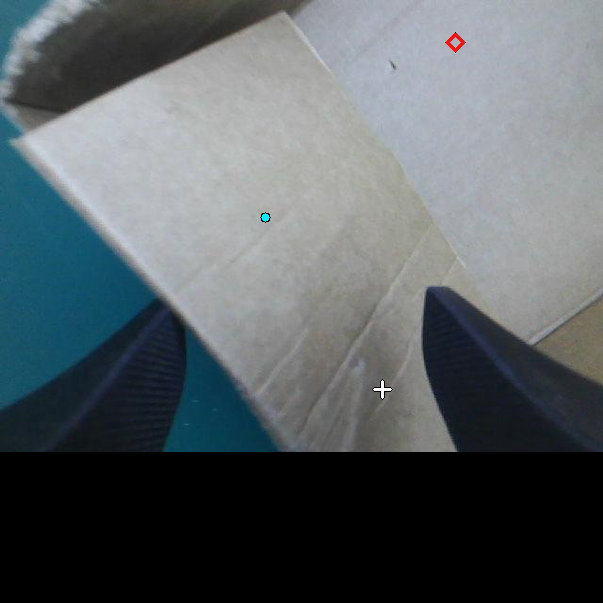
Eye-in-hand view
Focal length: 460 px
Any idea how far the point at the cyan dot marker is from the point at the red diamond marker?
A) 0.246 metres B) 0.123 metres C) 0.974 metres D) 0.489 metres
B
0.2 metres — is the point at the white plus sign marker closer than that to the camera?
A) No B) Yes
B
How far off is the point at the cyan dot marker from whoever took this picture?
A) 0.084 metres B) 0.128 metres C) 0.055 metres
B
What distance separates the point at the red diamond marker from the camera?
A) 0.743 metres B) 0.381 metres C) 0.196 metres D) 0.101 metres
C
